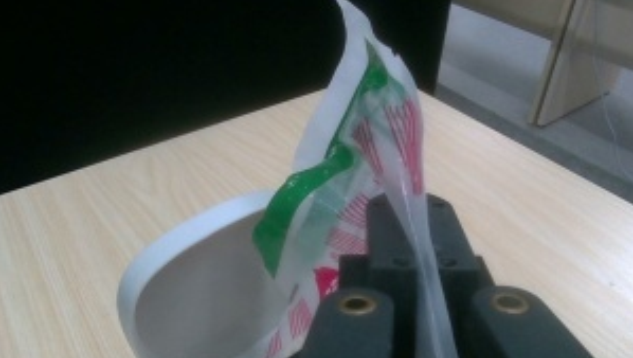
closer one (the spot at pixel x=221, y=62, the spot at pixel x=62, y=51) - The spot at pixel x=62, y=51
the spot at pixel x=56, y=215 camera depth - 16.5 inches
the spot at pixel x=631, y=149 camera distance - 64.7 inches
